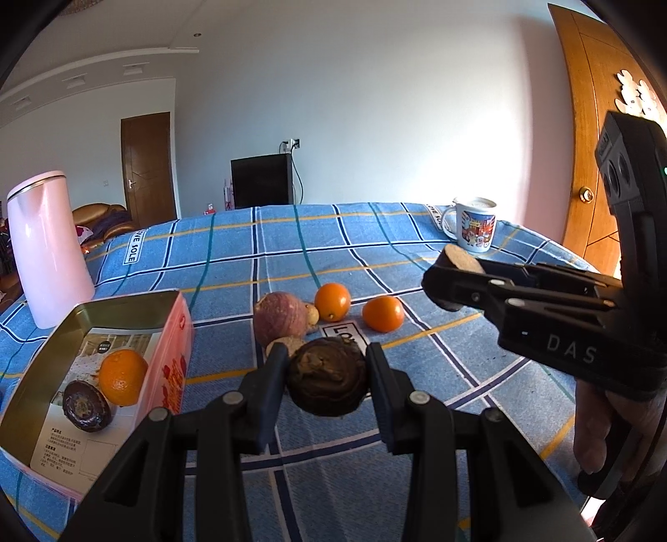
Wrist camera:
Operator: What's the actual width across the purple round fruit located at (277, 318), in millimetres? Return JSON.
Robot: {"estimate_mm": 43}
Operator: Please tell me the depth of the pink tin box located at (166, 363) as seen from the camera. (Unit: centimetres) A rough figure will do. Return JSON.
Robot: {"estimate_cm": 14}
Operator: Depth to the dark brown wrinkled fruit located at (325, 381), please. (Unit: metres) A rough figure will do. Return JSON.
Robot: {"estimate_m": 0.10}
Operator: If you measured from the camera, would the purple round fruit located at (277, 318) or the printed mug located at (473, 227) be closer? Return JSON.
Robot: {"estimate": "purple round fruit"}
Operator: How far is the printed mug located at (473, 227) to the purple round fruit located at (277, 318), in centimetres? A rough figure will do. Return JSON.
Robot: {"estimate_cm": 42}
